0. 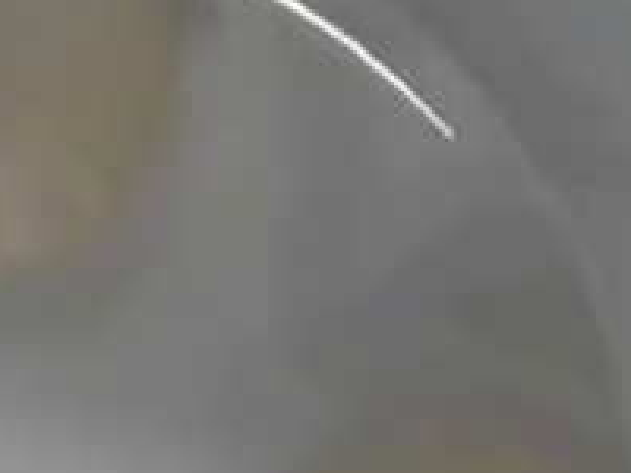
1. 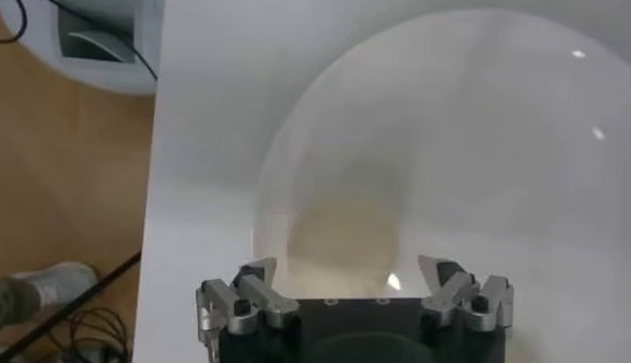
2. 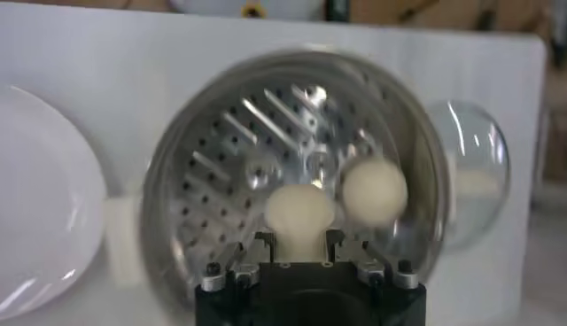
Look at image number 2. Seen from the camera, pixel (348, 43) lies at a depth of 479mm.
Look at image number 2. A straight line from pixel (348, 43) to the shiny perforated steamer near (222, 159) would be 310mm long.
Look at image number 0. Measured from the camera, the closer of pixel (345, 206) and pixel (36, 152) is pixel (36, 152).
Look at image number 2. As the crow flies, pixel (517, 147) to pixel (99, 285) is 777mm.
